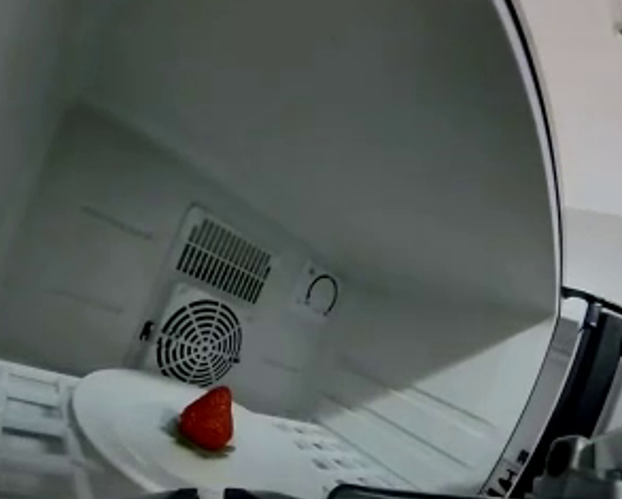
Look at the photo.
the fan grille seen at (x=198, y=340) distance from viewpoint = 238mm.
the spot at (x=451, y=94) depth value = 122mm.
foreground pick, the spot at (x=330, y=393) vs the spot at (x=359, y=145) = The spot at (x=359, y=145).
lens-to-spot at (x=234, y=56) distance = 134mm.
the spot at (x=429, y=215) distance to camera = 207mm.
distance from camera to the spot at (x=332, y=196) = 232mm.
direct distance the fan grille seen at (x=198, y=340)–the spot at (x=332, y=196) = 149mm.
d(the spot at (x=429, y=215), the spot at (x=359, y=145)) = 67mm.
